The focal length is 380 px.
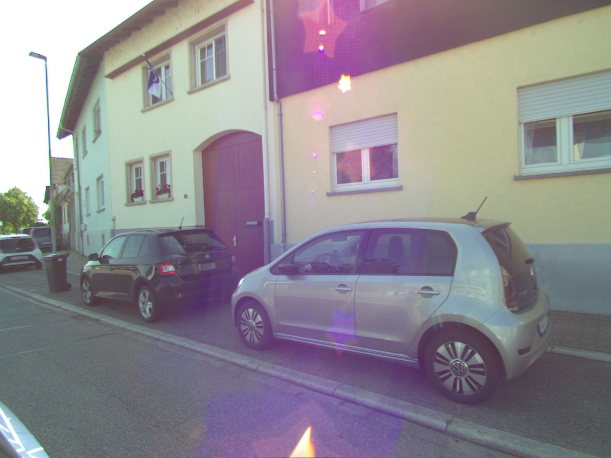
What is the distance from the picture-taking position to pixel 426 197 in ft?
21.6

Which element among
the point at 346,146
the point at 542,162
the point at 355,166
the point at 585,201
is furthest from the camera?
the point at 355,166

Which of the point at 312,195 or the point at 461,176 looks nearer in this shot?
the point at 461,176

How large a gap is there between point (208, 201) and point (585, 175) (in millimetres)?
8352

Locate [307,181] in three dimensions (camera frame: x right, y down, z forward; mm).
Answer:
(46, -975, 8030)

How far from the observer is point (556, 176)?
5.46 metres

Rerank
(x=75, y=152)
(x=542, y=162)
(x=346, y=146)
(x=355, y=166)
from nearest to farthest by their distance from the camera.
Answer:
1. (x=542, y=162)
2. (x=346, y=146)
3. (x=355, y=166)
4. (x=75, y=152)

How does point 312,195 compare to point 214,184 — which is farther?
point 214,184

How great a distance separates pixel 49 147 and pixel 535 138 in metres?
17.0

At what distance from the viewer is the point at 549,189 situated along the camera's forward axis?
555 cm

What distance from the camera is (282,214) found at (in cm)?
823

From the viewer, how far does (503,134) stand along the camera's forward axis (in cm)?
586

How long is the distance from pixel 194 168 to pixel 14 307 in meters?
5.08

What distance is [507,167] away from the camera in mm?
5851

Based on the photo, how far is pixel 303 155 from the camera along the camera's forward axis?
26.5 ft

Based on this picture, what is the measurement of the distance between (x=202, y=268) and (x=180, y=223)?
5214 millimetres

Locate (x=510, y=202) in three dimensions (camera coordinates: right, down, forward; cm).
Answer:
(314, -39, 584)

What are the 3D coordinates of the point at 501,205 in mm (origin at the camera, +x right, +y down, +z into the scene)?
(3042, -346, 5902)

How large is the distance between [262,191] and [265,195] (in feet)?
0.86

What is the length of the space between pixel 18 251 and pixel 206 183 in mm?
9968

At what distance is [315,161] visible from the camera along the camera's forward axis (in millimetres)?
7925

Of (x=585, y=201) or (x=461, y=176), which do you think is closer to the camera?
(x=585, y=201)

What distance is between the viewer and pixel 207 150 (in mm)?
10379
